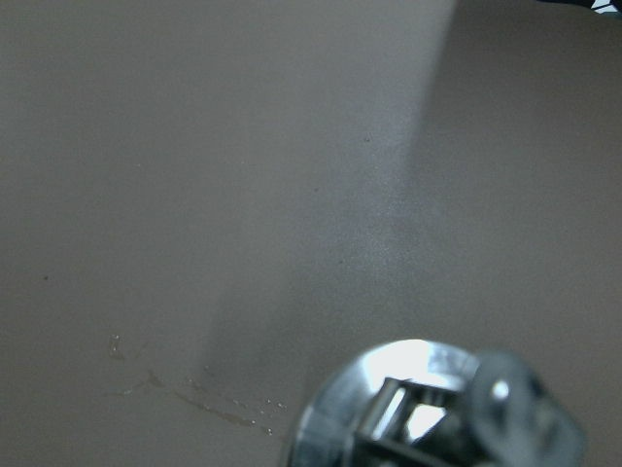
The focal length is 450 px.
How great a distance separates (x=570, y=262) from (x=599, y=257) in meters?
0.019

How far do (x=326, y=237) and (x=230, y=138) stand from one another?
10.0 centimetres

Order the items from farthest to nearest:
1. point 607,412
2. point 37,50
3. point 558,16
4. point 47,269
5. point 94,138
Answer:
point 558,16
point 37,50
point 94,138
point 47,269
point 607,412

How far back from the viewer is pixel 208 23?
1.191ft

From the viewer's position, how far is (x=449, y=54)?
352 millimetres

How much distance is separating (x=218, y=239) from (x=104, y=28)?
0.214 meters

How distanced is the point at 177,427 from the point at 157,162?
16.8cm

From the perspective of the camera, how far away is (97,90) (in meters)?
0.331

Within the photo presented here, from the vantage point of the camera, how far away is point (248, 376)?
0.804ft

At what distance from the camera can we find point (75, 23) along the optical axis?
0.361 metres

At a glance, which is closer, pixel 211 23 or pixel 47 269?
pixel 47 269

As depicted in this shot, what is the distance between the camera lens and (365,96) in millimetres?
332

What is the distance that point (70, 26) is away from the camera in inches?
14.15

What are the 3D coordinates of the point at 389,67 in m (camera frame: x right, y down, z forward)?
(0.059, -0.126, 0.345)

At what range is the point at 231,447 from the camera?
0.754 feet

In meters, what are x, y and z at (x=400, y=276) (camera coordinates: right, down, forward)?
(0.054, 0.027, 0.271)

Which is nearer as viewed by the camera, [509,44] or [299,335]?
[299,335]

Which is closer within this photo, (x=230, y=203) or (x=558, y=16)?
(x=230, y=203)

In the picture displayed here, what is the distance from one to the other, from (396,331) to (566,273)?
4.43 inches

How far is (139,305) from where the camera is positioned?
10.27 inches

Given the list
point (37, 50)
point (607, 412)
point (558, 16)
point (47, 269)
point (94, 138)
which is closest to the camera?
point (607, 412)

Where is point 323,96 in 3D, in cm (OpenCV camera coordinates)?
(0.8, -10.0, 33.2)

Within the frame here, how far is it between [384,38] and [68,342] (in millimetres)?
310
